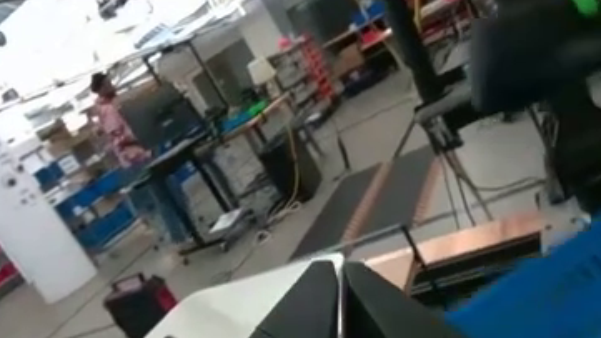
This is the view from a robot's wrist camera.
Would you say the surface at (129, 320) or the white basket at (235, 327) is farther from the camera? -> surface at (129, 320)
depth of the surface at (99, 30)
(in inches) -> 185.1
Can you see whether the surface at (358, 322) or the surface at (468, 267) is farther from the camera? -> surface at (468, 267)
